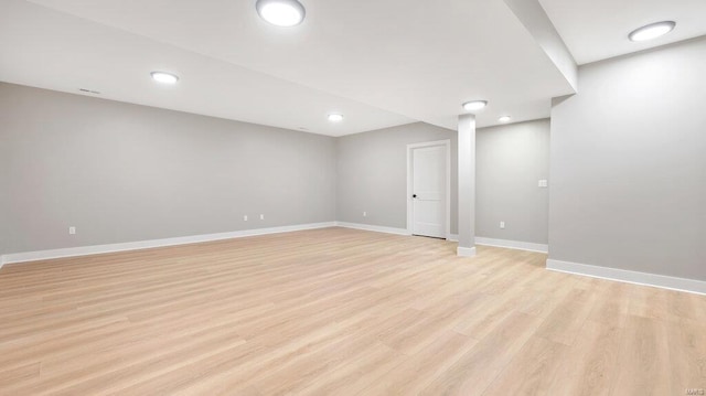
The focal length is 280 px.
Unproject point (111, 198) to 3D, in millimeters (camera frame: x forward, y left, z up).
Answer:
(4961, 4245, 0)

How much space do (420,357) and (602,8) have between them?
3.20 m

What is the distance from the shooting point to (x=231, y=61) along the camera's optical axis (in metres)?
2.66

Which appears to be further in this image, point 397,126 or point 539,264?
point 397,126

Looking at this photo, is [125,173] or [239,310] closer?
[239,310]

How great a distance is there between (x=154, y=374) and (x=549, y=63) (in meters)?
3.96

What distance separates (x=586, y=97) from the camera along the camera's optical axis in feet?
11.6

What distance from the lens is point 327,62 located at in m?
2.67

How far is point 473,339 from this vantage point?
6.75ft

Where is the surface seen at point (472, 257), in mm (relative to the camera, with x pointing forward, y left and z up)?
(4566, -1940, -966)

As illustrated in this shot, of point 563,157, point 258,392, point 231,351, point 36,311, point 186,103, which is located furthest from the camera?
point 186,103

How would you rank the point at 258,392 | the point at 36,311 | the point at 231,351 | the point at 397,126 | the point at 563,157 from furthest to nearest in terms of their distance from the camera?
1. the point at 397,126
2. the point at 563,157
3. the point at 36,311
4. the point at 231,351
5. the point at 258,392

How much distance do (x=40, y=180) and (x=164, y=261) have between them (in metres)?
2.36

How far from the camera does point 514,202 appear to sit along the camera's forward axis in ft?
17.4

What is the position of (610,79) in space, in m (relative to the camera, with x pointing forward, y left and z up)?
(3.36, -3.07, 1.41)

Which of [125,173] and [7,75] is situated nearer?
[7,75]

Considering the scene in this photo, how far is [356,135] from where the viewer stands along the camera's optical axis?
7.89 meters

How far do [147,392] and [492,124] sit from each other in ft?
19.5

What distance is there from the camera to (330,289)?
10.2 feet

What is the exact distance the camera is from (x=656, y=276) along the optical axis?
10.3 ft

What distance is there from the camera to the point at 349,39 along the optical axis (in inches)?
89.0

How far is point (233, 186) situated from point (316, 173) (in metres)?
2.33

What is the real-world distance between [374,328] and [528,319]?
1325 mm
